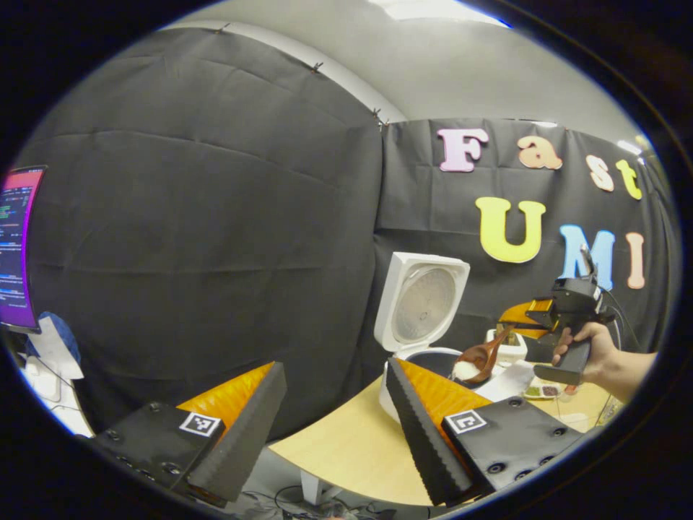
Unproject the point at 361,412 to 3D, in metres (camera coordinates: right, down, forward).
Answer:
(0.041, 0.428, 0.456)

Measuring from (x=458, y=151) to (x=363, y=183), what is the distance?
59.7cm

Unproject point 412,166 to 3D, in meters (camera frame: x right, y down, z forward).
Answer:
(0.383, -0.609, 1.189)

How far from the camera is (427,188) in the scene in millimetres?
1122

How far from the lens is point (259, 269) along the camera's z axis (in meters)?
0.722

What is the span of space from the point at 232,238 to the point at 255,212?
12.8 cm

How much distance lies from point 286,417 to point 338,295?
0.704 m

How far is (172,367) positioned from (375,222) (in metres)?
1.202

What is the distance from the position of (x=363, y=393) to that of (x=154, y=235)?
749 mm

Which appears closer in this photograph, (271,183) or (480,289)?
(271,183)

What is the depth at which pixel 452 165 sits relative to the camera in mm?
1068

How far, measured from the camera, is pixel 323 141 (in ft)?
2.996

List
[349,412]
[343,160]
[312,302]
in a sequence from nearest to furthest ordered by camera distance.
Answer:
1. [349,412]
2. [312,302]
3. [343,160]

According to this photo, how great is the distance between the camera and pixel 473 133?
3.281 ft

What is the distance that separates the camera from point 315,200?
0.902 m

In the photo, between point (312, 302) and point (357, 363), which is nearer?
point (312, 302)

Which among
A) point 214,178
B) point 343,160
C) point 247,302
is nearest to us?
point 214,178

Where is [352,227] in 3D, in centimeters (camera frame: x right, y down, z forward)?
(3.0, -17.8, 108.8)

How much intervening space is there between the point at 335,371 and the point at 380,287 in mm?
541

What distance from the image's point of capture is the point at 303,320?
0.874 meters

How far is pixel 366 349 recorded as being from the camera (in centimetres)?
112.1

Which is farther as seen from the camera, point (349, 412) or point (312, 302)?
point (312, 302)

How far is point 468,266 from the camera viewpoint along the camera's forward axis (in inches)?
21.56
